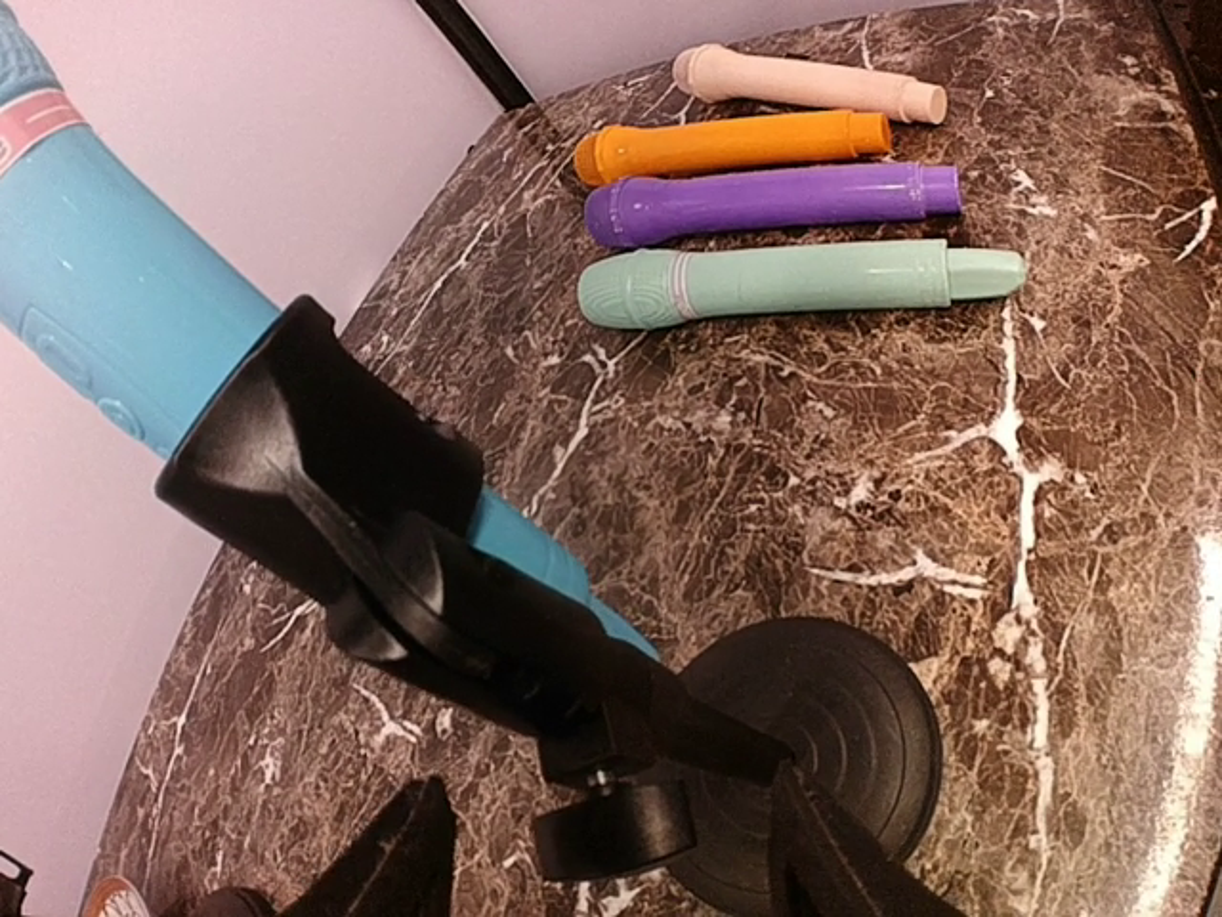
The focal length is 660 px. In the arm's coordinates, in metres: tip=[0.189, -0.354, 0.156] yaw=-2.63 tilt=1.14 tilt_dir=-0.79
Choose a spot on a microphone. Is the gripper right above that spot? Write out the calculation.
Microphone: at (634, 211)
Where the gripper would land: (611, 808)
Offset right in the picture ≈ -0.033 m (as if seen from straight overhead; perspective puts the point's pixel right of the landing spot)
Offset up in the picture ≈ 0.337 m
Picture right, in the arm's axes = (cos(yaw), sin(yaw)) = (cos(-2.63), sin(-2.63)) = (-0.872, -0.490)
Picture up, in the arm's axes = (-sin(yaw), cos(yaw)) = (0.490, -0.872)
Move = offset right × picture right + offset up × picture up = -0.033 × (-0.872, -0.490) + 0.337 × (0.490, -0.872) = (0.194, -0.278) m
Target = tip + move = (0.189, -0.354) + (0.194, -0.278) = (0.383, -0.632) m
Length of the move = √(0.194² + (-0.278)²) = 0.339 m
Lined up (within 0.02 m)? 0.339 ≥ 0.02, so no
